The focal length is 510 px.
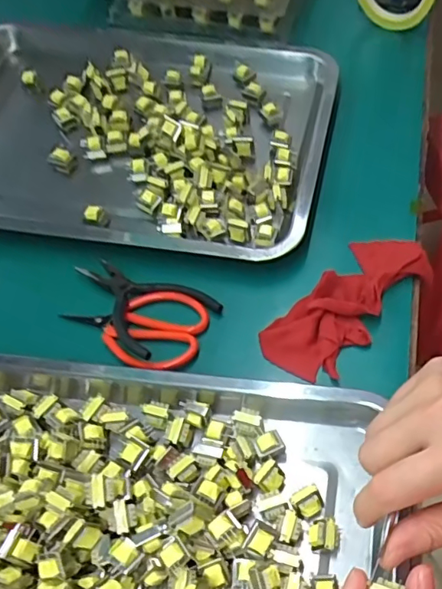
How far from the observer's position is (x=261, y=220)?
471 mm

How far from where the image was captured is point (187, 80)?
1.987 ft

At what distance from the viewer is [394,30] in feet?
2.121

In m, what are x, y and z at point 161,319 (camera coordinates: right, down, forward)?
(-0.046, 0.026, 0.438)

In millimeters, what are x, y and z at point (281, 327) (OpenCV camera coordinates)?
(48, 28, 401)

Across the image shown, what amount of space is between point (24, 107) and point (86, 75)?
69mm

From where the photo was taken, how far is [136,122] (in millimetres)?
584

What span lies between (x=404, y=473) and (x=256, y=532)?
0.389 ft

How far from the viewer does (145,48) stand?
0.655m

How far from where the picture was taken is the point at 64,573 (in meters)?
0.298

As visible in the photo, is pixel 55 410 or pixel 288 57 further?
pixel 288 57

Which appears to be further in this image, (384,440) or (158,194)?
(158,194)

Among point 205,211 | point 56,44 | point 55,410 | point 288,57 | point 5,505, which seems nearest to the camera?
point 5,505

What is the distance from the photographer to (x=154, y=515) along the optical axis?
0.307m

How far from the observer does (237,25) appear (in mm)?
654

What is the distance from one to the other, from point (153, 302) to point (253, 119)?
0.782 ft

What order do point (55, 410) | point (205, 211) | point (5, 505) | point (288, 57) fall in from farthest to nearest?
point (288, 57), point (205, 211), point (55, 410), point (5, 505)

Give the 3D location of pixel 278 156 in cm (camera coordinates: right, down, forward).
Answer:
(5.9, -12.2, 51.6)

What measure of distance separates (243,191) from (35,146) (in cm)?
22.5

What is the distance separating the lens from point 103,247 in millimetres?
474

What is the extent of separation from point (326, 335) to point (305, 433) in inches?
3.20

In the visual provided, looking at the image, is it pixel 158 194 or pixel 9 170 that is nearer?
pixel 158 194

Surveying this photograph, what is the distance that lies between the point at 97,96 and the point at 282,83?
0.190m
